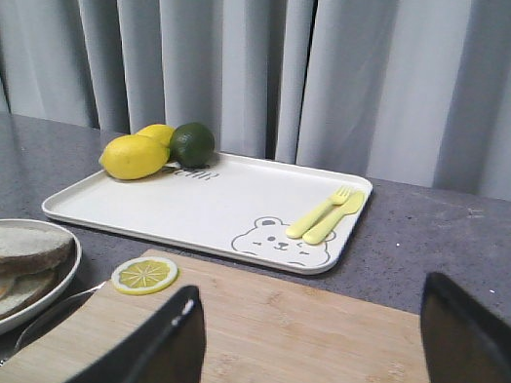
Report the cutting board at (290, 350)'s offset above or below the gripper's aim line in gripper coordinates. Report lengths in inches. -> down 7.3 in
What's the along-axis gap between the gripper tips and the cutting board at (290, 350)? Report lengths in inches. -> 8.4 in
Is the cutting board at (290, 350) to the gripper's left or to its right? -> left
